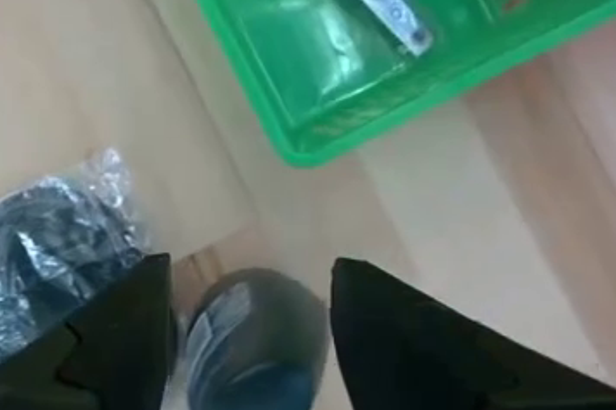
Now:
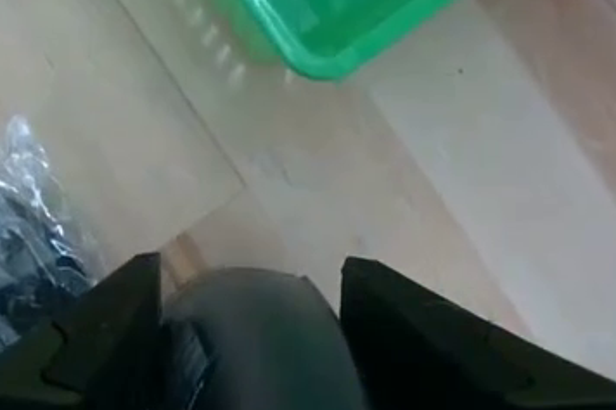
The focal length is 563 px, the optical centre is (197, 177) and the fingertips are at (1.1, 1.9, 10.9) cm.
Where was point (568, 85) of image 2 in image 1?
[525, 174]
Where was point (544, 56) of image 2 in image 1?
[509, 150]
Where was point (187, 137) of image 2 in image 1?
[224, 177]
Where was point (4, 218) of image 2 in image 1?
[96, 216]
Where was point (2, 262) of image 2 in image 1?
[91, 245]
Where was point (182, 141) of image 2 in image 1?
[220, 179]
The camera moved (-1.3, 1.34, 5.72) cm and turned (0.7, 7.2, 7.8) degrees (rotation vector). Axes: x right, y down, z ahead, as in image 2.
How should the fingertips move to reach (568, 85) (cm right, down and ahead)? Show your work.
In image 1: (525, 174)
Lens distortion: small
With the camera's turn undone = (525, 174) rotated by (-0.7, -7.2, -7.8) degrees = (434, 144)
Parallax in x = 434 - 568 = -134 px
Pixels from centre = 434 - 197 = 237 px
Depth = (focal length × move right - pixels from centre × move ahead) / parallax = (563 × (-1.3) - 237 × 5.72) / (-134) = (-731.9 - 1355.64) / (-134) = -2087.54 / (-134) = 15.6 cm
Right of the camera = (x - centre x) × depth / focal length = (568 - 197) × 15.6 / 563 = 10.3 cm
Down from the camera = (y - centre y) × depth / focal length = (85 - 177) × 15.6 / 563 = -2.5 cm
Offset = (right, down, depth) - fingertips = (10.3, -2.5, 15.6) - (1.1, 1.9, 10.9) = (9.2, -4.4, 4.7) cm
Between the fingers? no
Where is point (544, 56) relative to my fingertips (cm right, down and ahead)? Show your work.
In image 1: (509, 150)
Lens distortion: small
With the camera's turn undone = (509, 150) rotated by (-0.7, -7.2, -7.8) degrees = (417, 123)
Parallax in x = 417 - 544 = -127 px
Pixels from centre = 417 - 197 = 220 px
Depth = (focal length × move right - pixels from centre × move ahead) / parallax = (563 × (-1.3) - 220 × 5.72) / (-127) = (-731.9 - 1258.4) / (-127) = -1990.3 / (-127) = 15.7 cm
Right of the camera = (x - centre x) × depth / focal length = (544 - 197) × 15.7 / 563 = 9.7 cm
Down from the camera = (y - centre y) × depth / focal length = (56 - 177) × 15.7 / 563 = -3.4 cm
Offset = (right, down, depth) - fingertips = (9.7, -3.4, 15.7) - (1.1, 1.9, 10.9) = (8.6, -5.3, 4.8) cm
Between the fingers? no
